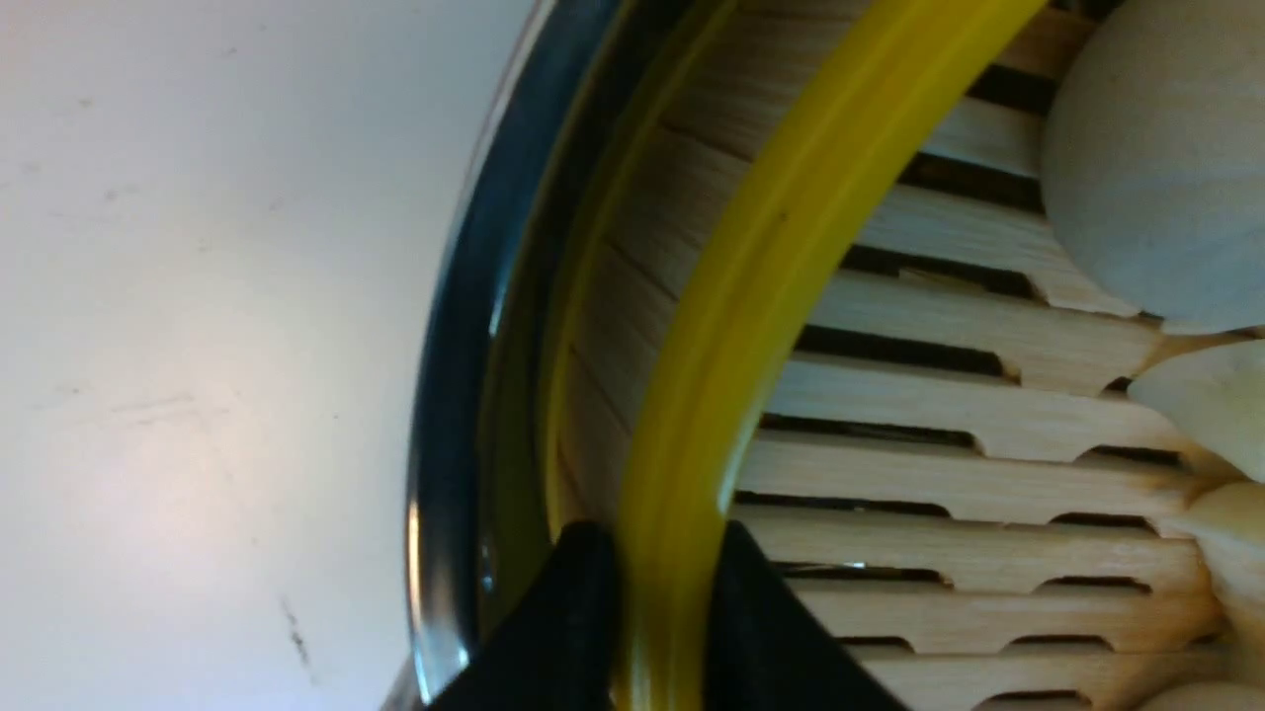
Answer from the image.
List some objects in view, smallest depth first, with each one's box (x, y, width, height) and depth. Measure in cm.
- white dumpling: [1041, 0, 224, 333], 11.3 cm
- bamboo steamer rack: [545, 0, 698, 711], 14.4 cm
- white dumpling: [1128, 341, 137, 142], 14.8 cm

